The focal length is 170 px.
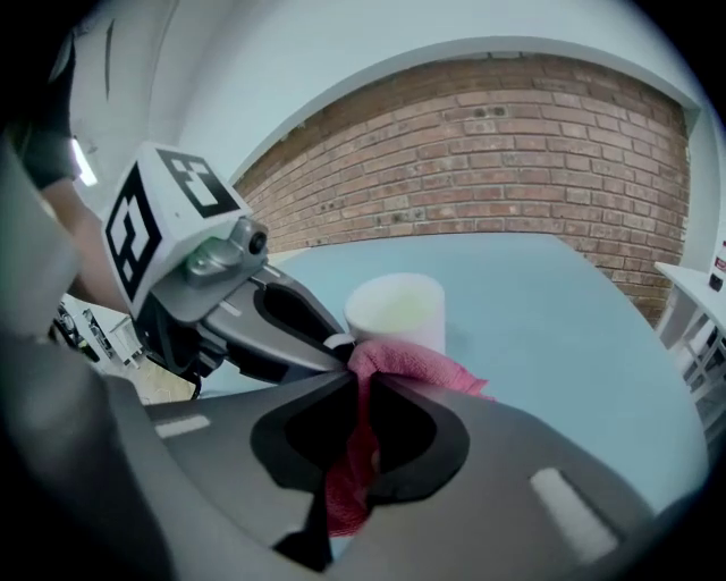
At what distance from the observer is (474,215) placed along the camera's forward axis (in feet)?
1.775

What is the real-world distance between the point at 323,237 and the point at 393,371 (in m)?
0.953

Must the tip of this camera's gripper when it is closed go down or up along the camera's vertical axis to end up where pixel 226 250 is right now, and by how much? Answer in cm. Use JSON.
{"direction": "up", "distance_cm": 7.7}

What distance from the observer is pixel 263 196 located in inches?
41.04

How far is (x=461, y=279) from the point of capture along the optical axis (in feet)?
1.020

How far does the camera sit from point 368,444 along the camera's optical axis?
0.098 meters

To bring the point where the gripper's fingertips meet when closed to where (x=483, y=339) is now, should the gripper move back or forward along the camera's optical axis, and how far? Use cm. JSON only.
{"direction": "forward", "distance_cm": 7.2}

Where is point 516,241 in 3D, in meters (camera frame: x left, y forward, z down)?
(-0.465, 0.418, -0.147)

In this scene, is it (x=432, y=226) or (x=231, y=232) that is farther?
(x=432, y=226)

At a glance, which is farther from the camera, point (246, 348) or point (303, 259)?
point (303, 259)

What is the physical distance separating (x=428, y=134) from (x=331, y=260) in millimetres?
598

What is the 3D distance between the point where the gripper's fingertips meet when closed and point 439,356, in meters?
0.054

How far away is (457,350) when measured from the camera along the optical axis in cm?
17.8

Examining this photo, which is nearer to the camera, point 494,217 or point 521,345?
point 521,345

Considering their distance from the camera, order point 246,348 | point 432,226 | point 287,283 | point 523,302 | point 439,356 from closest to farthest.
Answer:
point 246,348
point 439,356
point 287,283
point 523,302
point 432,226

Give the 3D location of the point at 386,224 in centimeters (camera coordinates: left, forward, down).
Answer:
(-8.9, 73.2, -28.7)

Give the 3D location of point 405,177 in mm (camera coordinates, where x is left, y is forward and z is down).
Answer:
(-154, 595, -437)

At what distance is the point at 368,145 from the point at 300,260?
0.598m

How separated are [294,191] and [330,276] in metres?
0.739

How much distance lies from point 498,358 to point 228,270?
25.0 centimetres

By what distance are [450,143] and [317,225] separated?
760mm

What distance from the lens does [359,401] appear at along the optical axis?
0.098 metres

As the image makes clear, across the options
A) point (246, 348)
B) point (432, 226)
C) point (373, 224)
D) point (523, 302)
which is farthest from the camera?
point (373, 224)

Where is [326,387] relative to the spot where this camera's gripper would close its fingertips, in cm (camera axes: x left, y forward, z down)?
(1.3, -3.0, -0.4)

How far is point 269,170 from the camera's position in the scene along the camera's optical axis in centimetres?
90.0

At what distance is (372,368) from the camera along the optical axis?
99 millimetres

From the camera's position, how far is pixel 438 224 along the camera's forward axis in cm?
62.4
